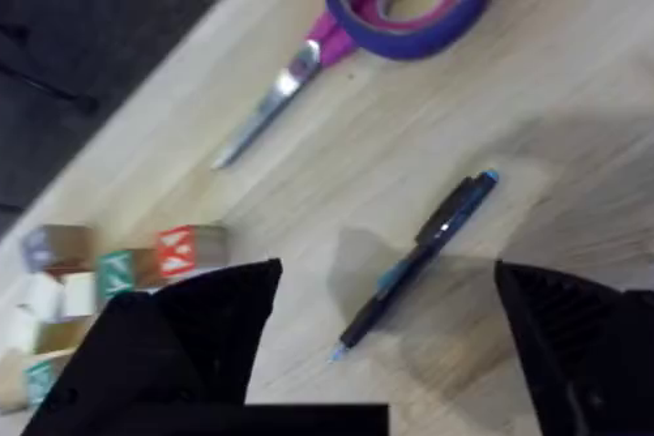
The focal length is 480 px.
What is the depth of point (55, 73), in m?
1.827
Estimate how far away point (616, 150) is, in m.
0.243
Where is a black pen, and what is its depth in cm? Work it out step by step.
Position in the image: (469, 195)
Edges: (330, 360), (489, 170)
Span in the image = √((489 − 330)² + (360 − 170)²) = 248 px
Actual span ≈ 14.7 cm
Depth = focal length × actual span ÷ span in the image = 480 × 14.7 ÷ 248 = 28.5 cm
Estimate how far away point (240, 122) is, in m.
0.333
